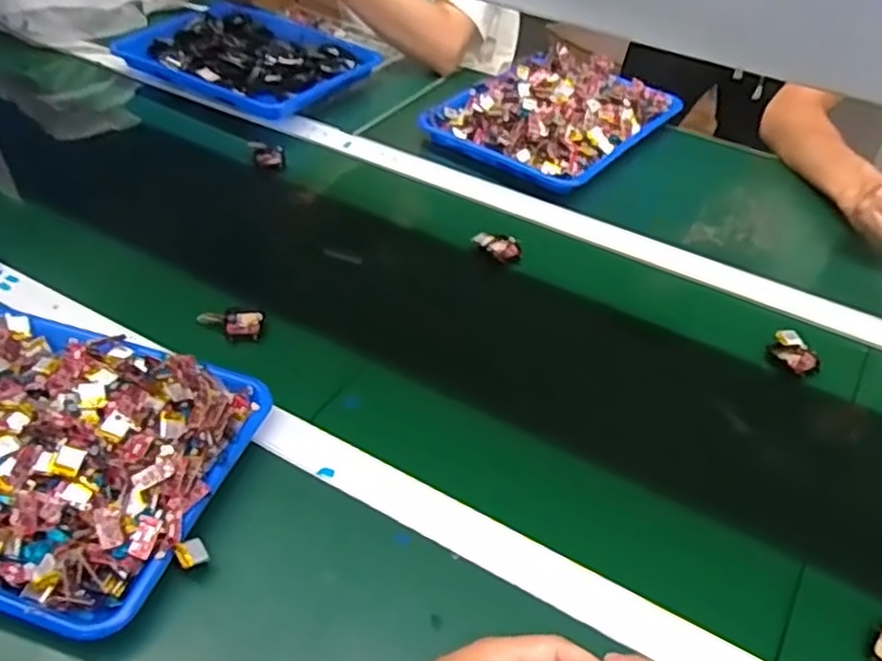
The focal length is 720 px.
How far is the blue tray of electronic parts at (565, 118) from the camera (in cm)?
95.9
